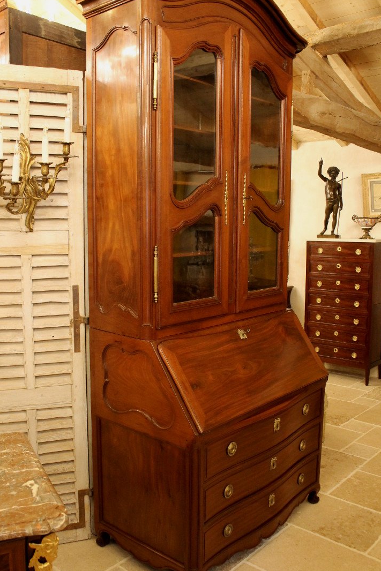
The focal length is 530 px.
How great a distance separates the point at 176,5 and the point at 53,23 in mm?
641

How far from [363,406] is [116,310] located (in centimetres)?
289

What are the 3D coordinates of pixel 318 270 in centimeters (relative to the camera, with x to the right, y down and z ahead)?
(122, -14, 500)

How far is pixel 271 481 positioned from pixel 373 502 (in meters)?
0.79

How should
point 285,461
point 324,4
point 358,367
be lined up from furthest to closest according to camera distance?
point 358,367 > point 324,4 > point 285,461

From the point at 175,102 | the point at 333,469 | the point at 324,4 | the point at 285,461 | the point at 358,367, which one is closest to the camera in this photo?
the point at 175,102

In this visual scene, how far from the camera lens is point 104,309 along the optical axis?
2.19m

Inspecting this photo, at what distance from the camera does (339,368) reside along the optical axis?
17.4 ft

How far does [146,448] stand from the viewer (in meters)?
2.07

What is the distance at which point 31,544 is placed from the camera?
3.67 ft

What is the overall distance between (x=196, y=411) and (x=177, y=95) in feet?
3.91

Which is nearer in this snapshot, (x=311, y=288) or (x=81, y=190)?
(x=81, y=190)

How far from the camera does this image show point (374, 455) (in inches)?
131

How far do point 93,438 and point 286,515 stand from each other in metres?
0.99

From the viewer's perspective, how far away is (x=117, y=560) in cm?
223

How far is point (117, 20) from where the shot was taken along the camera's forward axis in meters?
1.98

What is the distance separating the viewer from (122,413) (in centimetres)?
214

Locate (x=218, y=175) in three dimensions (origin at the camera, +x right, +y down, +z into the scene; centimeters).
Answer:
(12, -46, 218)

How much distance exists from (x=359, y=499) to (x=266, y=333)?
1.10m

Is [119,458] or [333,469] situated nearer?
[119,458]

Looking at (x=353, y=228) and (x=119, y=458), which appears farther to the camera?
(x=353, y=228)

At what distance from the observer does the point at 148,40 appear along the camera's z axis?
189cm

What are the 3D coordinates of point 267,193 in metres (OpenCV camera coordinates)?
(0.37, -0.45, 2.54)
